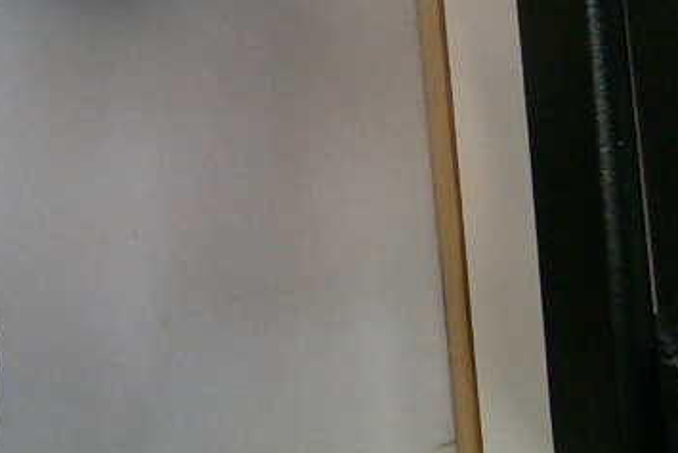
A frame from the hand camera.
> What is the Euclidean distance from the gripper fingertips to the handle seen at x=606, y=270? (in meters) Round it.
0.04 meters in a straight line.
